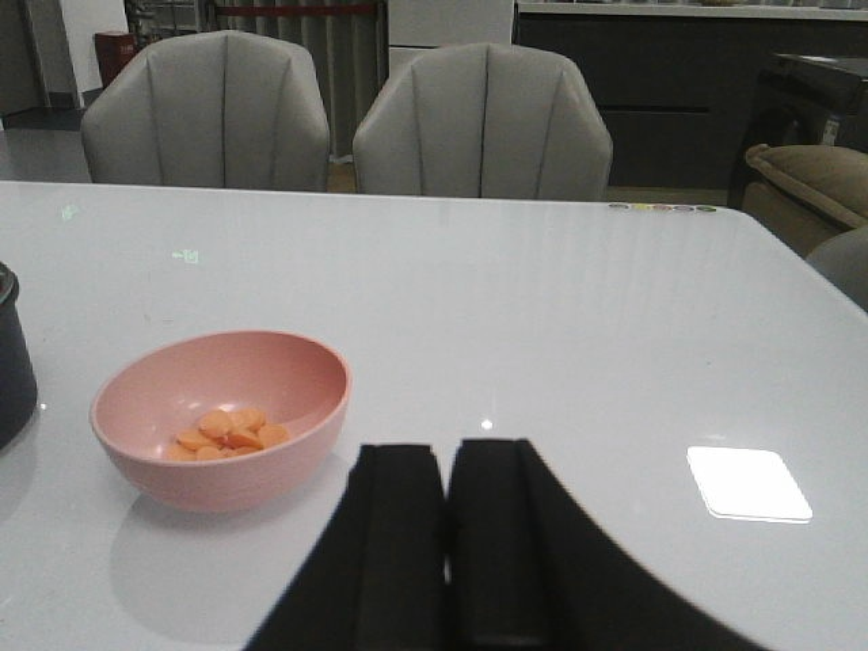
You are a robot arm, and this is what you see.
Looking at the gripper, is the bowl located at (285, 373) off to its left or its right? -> left
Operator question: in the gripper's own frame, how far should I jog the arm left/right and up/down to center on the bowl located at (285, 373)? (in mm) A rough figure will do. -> left: 96, down: 115
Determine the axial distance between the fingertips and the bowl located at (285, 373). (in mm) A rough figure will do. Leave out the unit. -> 282
